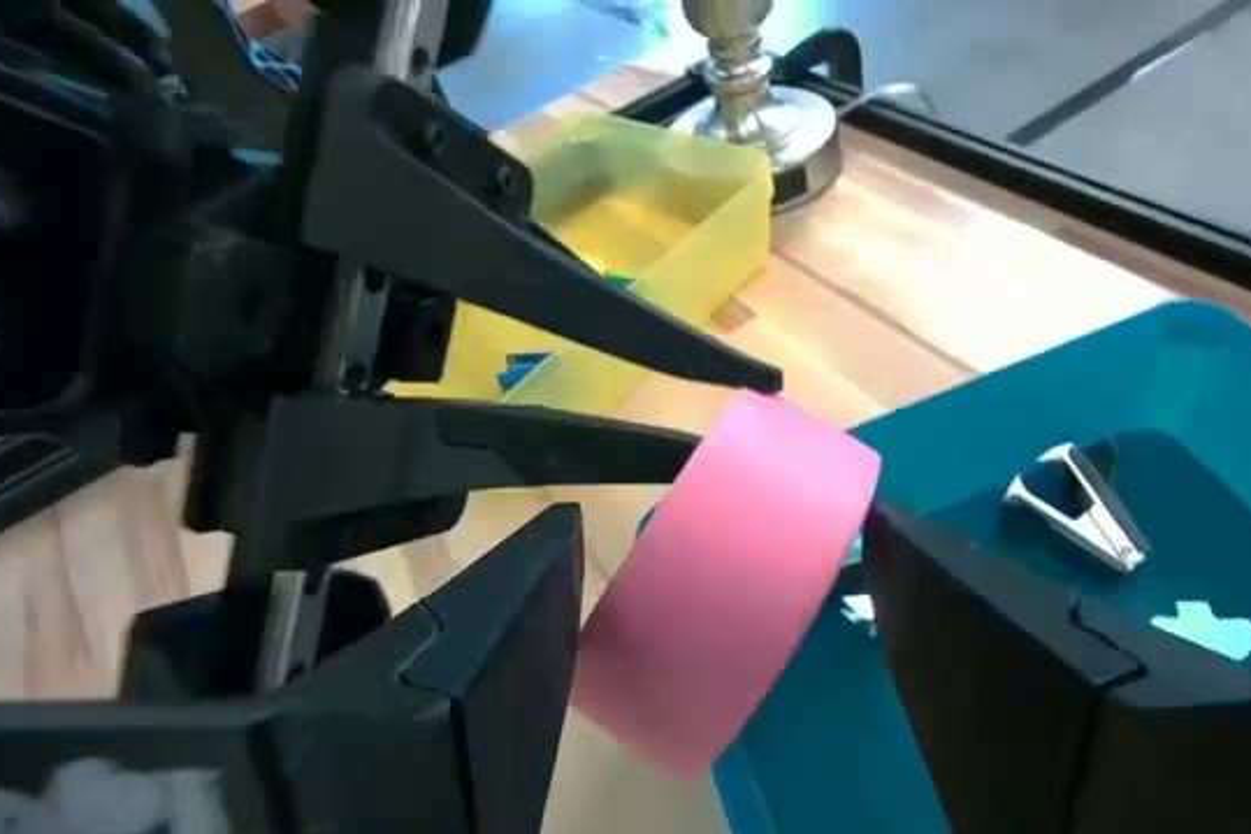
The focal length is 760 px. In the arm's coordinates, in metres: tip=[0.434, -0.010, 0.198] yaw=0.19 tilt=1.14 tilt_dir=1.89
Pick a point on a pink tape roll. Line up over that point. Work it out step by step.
Pink tape roll: at (732, 568)
Where the gripper would land: (741, 542)
Error right in the picture: about 0.000 m
Error up in the picture: about -0.007 m
Picture right, in the arm's axes = (cos(yaw), sin(yaw)) = (cos(0.19), sin(0.19)) = (0.982, 0.189)
Picture up, in the arm's axes = (-sin(yaw), cos(yaw)) = (-0.189, 0.982)
Move = error right * picture right + error up * picture up = 0.000 * (0.982, 0.189) + (-0.007) * (-0.189, 0.982) = (0.001, -0.007) m
New position = tip + move = (0.434, -0.010) + (0.001, -0.007) = (0.435, -0.017) m
Length of the move = sqrt(0.001^2 + (-0.007)^2) = 0.007 m
Lined up to begin with (within 0.02 m)? 0.007 < 0.02, so yes
